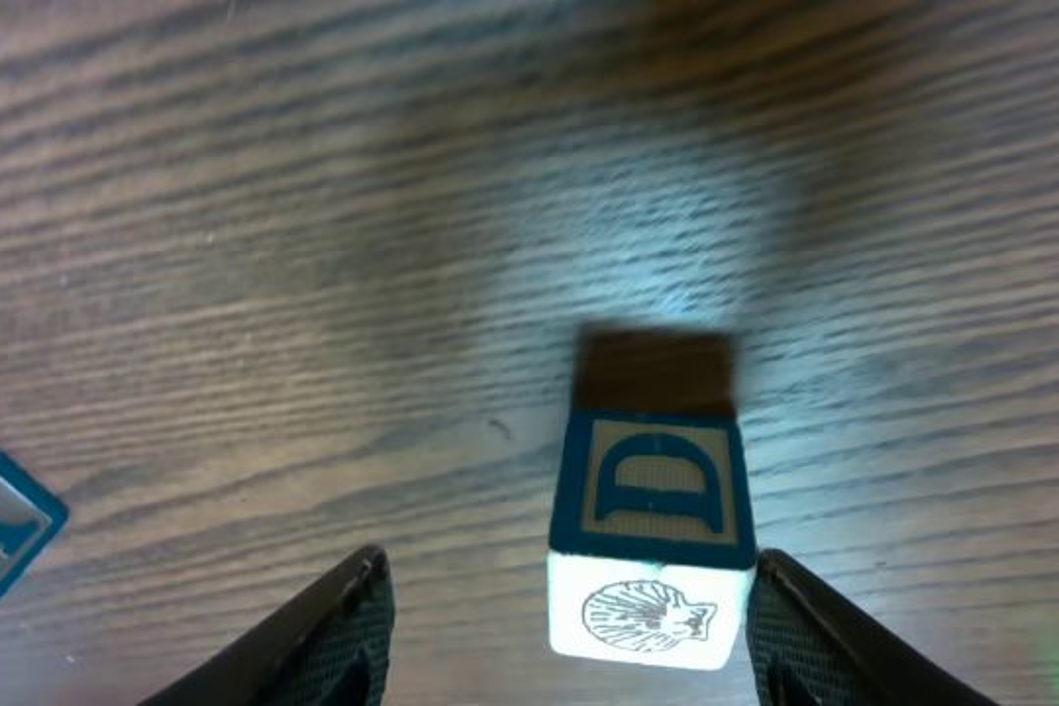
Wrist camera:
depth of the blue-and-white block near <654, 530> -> 3.6 in
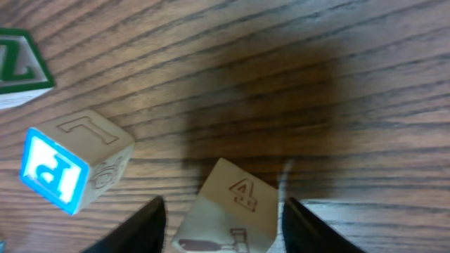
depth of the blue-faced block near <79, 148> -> 3.5 in
